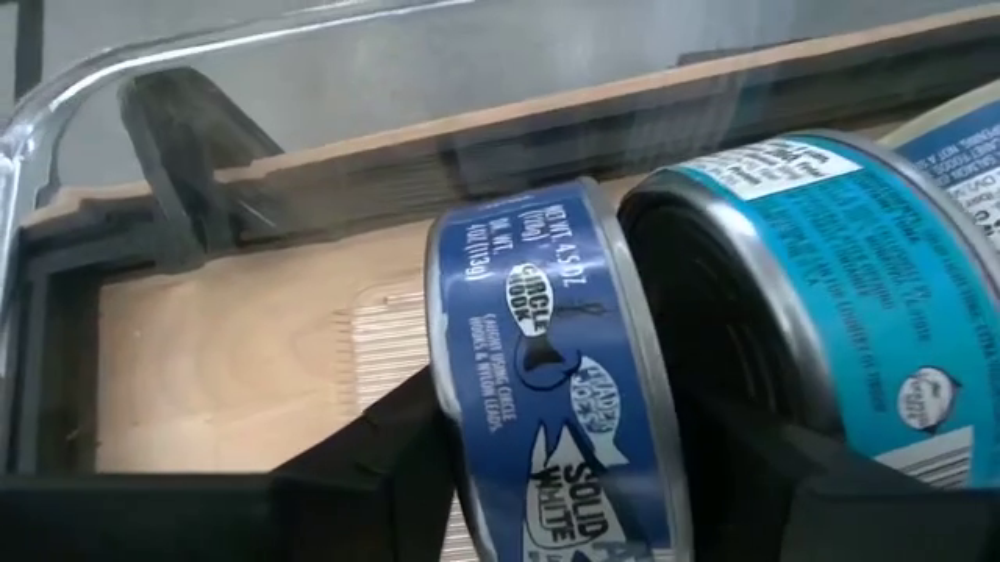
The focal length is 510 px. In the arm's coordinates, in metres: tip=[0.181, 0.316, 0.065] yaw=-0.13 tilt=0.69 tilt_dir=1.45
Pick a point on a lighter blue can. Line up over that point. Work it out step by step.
Lighter blue can: at (813, 297)
Going straight down, the gripper lands at: (551, 374)
Error right in the image ≈ 0.038 m
Error up in the image ≈ 0.005 m
Image right, in the arm's axes = (cos(yaw), sin(yaw)) = (cos(-0.13), sin(-0.13)) = (0.992, -0.130)
Image up, in the arm's axes = (-sin(yaw), cos(yaw)) = (0.130, 0.992)
Move = error right * image right + error up * image up = 0.038 * (0.992, -0.130) + 0.005 * (0.130, 0.992) = (0.038, 0.000) m
New position = tip + move = (0.181, 0.316) + (0.038, 0.000) = (0.219, 0.316) m
Distance to move = sqrt(0.038^2 + 0.000^2) = 0.038 m
Lined up before the move (within 0.02 m)? 0.038 >= 0.02, so no
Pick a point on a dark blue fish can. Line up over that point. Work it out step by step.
Dark blue fish can: at (547, 392)
Going straight down, the gripper lands at: (551, 374)
Error right in the image ≈ -0.004 m
Error up in the image ≈ -0.010 m
Image right, in the arm's axes = (cos(yaw), sin(yaw)) = (cos(-0.13), sin(-0.13)) = (0.992, -0.130)
Image up, in the arm's axes = (-sin(yaw), cos(yaw)) = (0.130, 0.992)
Move = error right * image right + error up * image up = -0.004 * (0.992, -0.130) + (-0.010) * (0.130, 0.992) = (-0.005, -0.009) m
New position = tip + move = (0.181, 0.316) + (-0.005, -0.009) = (0.176, 0.307) m
Distance to move = sqrt((-0.005)^2 + (-0.009)^2) = 0.010 m
Lined up before the move (within 0.02 m)? 0.010 < 0.02, so yes
